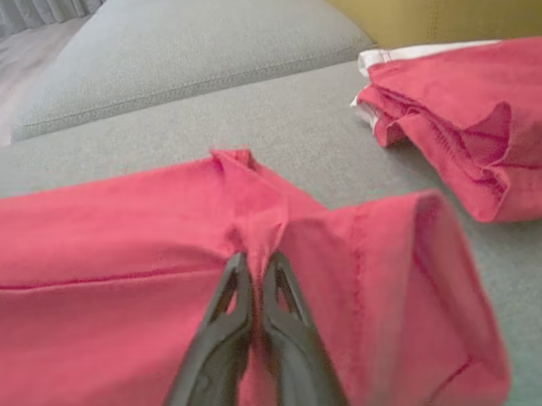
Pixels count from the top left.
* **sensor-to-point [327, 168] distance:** 227 mm.
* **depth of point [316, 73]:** 375 mm.
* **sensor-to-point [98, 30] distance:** 739 mm.
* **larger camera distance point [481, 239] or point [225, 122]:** Point [225, 122].
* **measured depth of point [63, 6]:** 3133 mm.
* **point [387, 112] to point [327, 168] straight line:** 47 mm.
